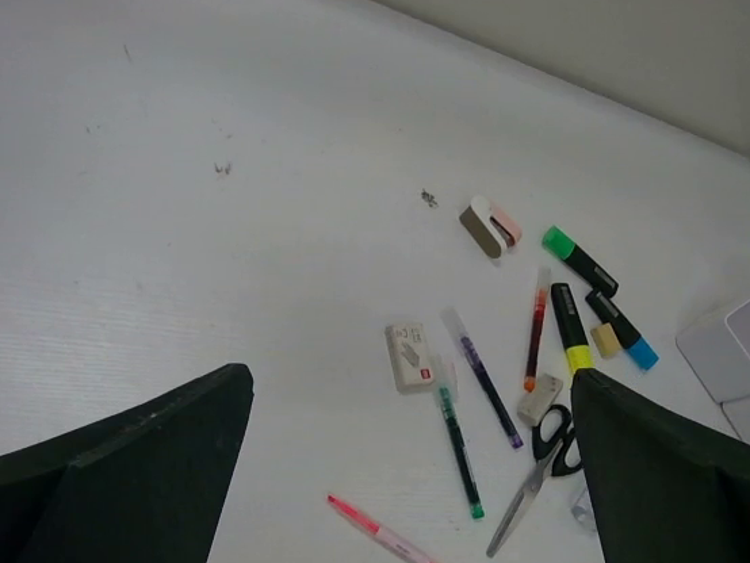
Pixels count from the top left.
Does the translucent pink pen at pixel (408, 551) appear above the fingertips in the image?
No.
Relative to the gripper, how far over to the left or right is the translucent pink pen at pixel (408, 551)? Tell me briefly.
Maybe 1.0 centimeters to the left.
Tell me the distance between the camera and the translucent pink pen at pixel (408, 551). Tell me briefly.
It's 40.1 centimeters away.
